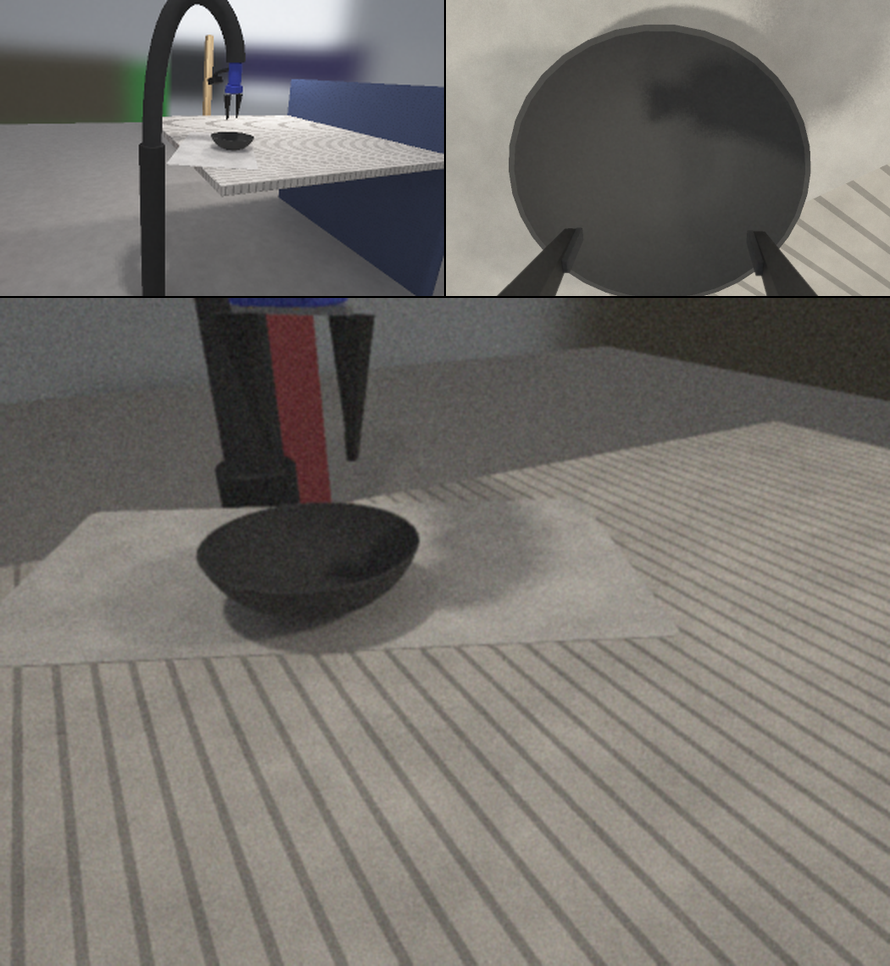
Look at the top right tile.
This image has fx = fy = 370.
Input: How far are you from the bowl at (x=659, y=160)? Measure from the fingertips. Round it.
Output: Around 11 cm.
